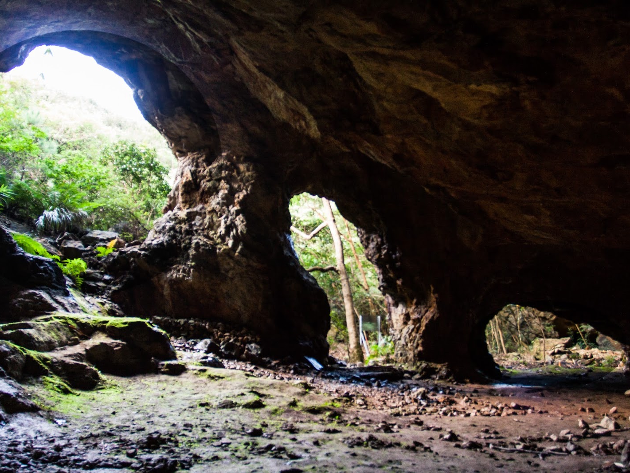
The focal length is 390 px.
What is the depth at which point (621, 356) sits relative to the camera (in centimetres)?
1427

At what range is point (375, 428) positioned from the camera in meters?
4.18

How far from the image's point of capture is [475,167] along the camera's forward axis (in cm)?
646

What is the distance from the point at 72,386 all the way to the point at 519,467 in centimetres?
417

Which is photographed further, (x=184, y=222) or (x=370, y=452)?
(x=184, y=222)

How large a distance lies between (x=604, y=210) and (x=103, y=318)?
8.11 m

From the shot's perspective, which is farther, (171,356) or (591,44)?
(171,356)

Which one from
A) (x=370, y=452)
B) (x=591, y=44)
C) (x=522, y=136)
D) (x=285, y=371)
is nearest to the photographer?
(x=370, y=452)

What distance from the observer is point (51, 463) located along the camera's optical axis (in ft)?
7.73

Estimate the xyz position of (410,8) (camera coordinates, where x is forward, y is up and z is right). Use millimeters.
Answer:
(3649, 2116, 889)

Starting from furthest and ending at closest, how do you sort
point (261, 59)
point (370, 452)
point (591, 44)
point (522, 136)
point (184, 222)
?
point (184, 222)
point (261, 59)
point (522, 136)
point (591, 44)
point (370, 452)

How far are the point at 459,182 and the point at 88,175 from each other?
10343mm

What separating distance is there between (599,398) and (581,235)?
300cm

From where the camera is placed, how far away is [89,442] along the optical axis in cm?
275

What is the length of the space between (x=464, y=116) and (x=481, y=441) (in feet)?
12.9

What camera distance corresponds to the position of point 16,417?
9.67ft

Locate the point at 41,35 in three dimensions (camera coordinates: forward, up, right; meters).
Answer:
(7.91, 4.02, -5.46)

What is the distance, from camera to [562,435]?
13.4 feet

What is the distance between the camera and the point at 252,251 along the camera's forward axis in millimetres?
9361

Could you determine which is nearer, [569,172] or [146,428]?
[146,428]

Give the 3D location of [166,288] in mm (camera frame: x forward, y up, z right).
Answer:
(8888, -1163, -3343)

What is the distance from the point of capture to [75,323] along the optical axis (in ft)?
16.8

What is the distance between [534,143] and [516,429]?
370 cm
